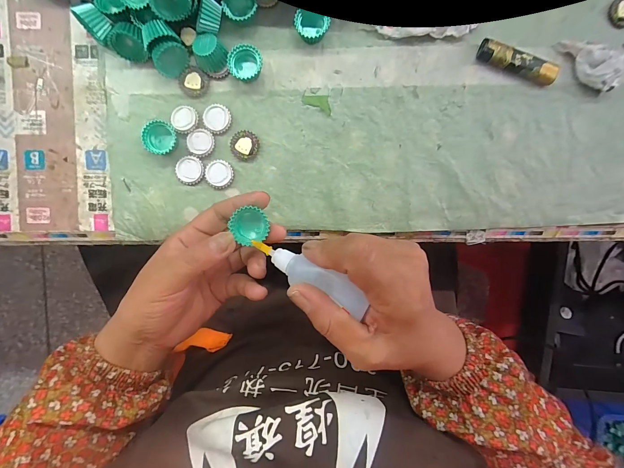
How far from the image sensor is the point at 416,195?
30.0 centimetres

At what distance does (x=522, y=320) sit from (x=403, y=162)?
1.533 feet

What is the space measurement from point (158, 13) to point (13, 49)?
0.530ft

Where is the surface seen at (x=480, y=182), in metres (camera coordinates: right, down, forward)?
(0.173, -0.053, 0.302)

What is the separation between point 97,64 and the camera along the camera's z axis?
0.953 feet

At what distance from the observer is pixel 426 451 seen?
0.636 ft

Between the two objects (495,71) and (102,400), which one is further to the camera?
(495,71)

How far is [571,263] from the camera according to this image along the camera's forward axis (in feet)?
1.834

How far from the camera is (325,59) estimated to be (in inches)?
11.60

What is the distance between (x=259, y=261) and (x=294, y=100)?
166 millimetres

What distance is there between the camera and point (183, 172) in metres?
0.291

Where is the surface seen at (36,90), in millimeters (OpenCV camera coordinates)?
(-272, -141, 290)

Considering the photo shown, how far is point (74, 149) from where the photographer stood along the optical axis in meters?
0.293

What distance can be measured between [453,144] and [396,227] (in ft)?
0.338

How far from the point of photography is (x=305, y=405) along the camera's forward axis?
0.235 meters

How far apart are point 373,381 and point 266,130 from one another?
267 millimetres

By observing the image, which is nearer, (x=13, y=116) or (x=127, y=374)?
(x=127, y=374)

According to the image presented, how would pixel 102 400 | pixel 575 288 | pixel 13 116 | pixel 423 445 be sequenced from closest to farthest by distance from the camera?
1. pixel 423 445
2. pixel 102 400
3. pixel 13 116
4. pixel 575 288

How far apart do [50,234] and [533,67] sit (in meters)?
0.508

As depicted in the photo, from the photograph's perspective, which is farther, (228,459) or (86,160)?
(86,160)

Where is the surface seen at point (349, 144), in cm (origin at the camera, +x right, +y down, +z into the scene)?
(3.8, -9.1, 29.9)

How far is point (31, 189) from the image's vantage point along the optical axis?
294mm

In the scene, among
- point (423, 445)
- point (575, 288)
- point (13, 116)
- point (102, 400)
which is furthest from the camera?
point (575, 288)
